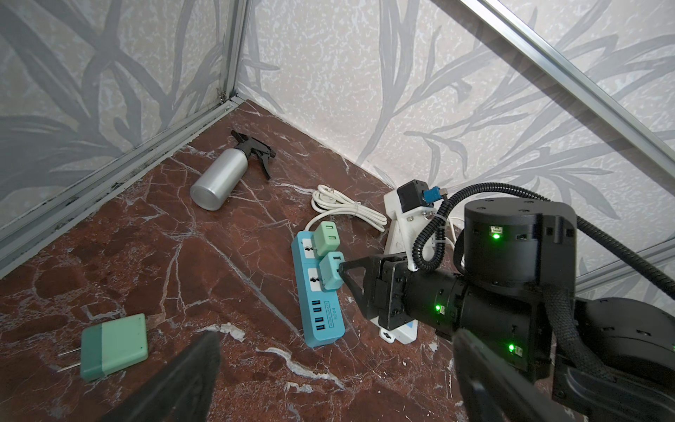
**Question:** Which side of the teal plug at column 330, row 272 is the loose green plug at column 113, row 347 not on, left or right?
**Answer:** right

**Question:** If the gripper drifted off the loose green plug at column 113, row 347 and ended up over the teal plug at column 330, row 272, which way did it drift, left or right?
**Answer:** right

